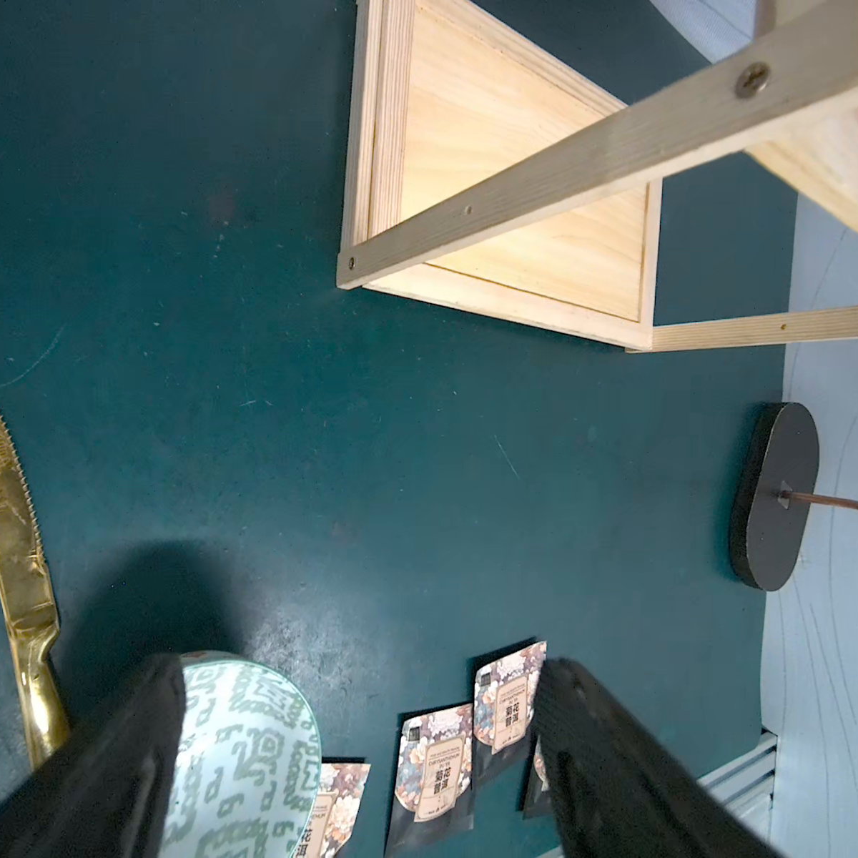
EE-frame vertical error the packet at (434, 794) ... Down 28.6 cm.
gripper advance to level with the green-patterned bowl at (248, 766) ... 8.4 cm.
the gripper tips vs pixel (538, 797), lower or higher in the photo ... Higher.
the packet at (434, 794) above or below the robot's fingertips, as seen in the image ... Below.
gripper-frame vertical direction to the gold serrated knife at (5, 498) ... Down.
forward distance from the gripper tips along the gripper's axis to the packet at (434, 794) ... 12.6 cm.
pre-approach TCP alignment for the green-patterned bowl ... Left 5.9 cm / down 18.0 cm.
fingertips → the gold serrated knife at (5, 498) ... 19.6 cm.
